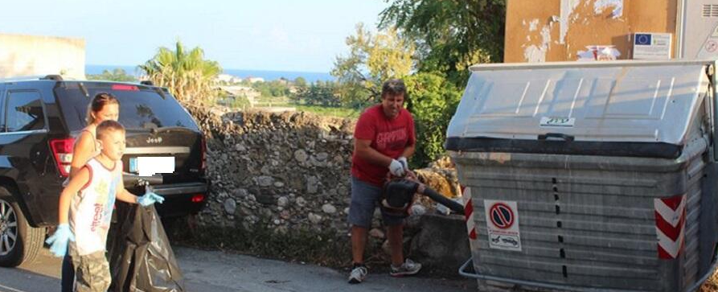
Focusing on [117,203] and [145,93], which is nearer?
[117,203]

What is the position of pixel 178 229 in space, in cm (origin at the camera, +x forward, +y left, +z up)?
(940, 198, -92)

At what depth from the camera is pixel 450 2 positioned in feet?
43.6

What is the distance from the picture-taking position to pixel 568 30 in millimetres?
8471

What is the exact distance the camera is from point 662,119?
211 inches

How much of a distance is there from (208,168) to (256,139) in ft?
2.48

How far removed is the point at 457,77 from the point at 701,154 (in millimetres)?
14827

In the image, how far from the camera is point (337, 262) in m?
8.17

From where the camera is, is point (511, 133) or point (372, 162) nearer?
point (511, 133)

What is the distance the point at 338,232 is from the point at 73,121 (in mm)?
2729

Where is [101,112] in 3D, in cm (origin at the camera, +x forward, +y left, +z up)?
(611, 183, 24)

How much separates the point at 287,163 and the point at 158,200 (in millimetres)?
3394

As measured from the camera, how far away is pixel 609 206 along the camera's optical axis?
5.51 metres

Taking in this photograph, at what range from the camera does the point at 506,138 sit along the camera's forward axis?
19.0 feet

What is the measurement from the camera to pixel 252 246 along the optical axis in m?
8.82

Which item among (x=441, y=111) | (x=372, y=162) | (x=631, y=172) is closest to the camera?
(x=631, y=172)

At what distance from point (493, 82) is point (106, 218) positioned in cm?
286

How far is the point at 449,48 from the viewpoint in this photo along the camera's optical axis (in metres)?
16.1

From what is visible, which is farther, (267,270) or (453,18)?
(453,18)

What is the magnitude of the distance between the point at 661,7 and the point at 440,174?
266 cm

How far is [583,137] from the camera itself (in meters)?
5.55

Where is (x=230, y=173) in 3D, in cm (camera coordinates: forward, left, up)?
(942, 141, -30)

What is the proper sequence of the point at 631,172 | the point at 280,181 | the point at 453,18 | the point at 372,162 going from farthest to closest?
1. the point at 453,18
2. the point at 280,181
3. the point at 372,162
4. the point at 631,172
